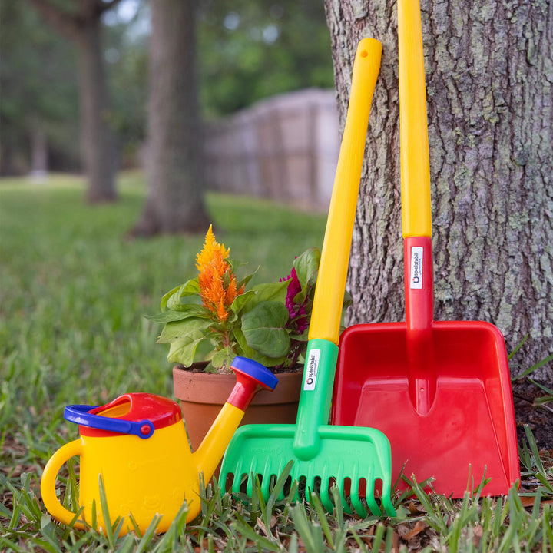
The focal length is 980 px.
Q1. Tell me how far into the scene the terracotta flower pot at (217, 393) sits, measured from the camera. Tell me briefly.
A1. Estimated at 125 centimeters.

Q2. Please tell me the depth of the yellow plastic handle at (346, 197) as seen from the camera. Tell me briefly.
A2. Close to 129 centimeters.

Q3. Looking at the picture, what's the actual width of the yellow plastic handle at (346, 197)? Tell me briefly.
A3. About 3 centimeters, judging by the image.

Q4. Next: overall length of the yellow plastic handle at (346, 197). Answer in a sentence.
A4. It measures roughly 40 centimeters.

